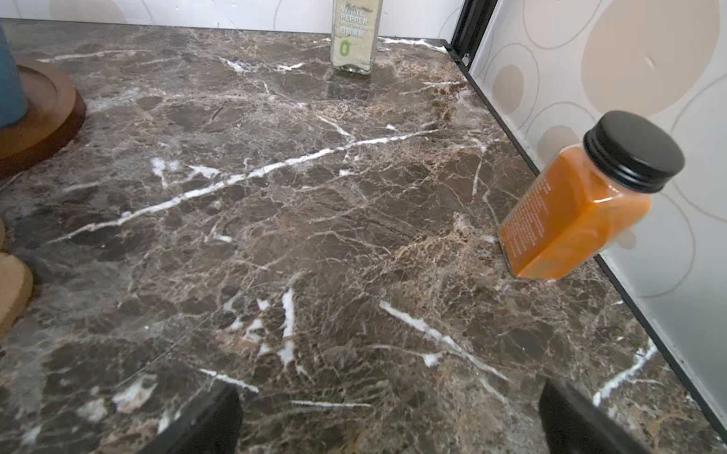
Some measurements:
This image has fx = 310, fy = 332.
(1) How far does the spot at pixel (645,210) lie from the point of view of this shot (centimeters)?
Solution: 15 centimeters
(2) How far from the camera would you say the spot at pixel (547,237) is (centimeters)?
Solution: 18 centimeters
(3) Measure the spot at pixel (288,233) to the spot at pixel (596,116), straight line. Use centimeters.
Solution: 31 centimeters
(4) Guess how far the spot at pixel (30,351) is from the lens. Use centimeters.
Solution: 16 centimeters
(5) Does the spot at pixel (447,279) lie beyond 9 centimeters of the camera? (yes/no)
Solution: yes
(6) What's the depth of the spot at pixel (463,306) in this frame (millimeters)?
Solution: 196 millimeters
